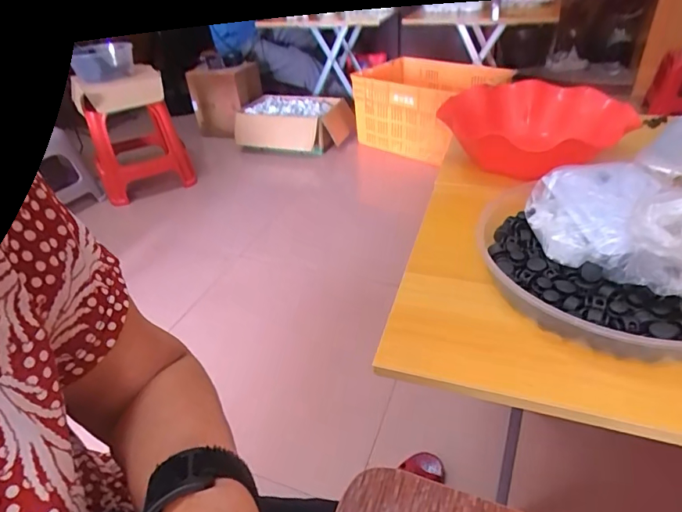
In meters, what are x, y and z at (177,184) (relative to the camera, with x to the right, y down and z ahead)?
(-0.612, -0.267, 1.670)

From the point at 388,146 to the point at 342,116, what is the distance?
0.247 m

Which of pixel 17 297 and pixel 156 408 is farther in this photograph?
pixel 156 408

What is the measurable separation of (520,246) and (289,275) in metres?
1.560

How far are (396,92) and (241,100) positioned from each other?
72.5cm

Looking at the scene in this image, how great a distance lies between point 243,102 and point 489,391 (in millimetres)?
1932

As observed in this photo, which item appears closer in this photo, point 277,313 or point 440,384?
point 440,384

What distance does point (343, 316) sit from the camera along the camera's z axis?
6.040 feet

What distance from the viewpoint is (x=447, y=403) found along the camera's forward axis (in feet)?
5.622

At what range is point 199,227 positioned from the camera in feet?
6.152

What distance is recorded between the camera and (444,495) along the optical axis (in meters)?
0.264

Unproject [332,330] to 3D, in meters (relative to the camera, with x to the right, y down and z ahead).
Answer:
(-0.034, 0.313, 1.876)

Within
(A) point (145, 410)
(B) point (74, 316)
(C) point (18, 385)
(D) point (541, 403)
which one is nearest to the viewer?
(C) point (18, 385)

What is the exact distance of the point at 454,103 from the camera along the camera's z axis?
0.650 metres

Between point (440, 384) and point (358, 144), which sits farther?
point (358, 144)

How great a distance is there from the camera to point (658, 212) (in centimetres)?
33.6

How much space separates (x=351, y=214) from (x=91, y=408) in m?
1.526

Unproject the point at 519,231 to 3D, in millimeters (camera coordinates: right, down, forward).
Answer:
(179, -25, 447)

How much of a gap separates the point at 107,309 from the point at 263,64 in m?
2.135

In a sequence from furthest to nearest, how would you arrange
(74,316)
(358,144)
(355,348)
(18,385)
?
1. (358,144)
2. (355,348)
3. (74,316)
4. (18,385)

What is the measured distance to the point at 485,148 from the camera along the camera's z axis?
0.548 metres

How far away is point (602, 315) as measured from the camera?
354 mm

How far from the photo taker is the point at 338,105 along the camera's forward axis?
195.3 cm
